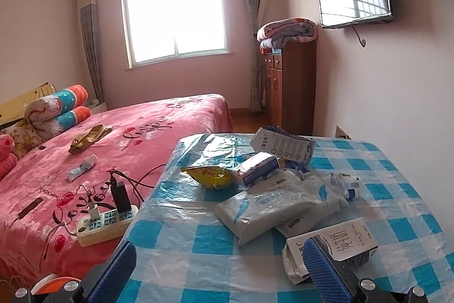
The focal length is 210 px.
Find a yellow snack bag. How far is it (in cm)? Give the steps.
Location: (210, 175)
Endpoints: (207, 166), (207, 188)
Span in pixels = 188 − 166 = 22 px
Actual span ≈ 4.1 cm
Depth = focal length × actual span / span in pixels = 210 × 4.1 / 22 = 39.1 cm
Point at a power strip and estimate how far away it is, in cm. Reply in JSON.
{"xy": [107, 224], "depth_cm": 42.5}
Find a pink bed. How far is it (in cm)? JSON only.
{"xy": [115, 159], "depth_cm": 80.5}
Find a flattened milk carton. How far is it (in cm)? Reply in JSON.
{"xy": [340, 243], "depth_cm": 22.5}
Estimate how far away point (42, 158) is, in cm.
102.1
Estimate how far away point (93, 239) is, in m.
0.400
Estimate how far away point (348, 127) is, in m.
1.075
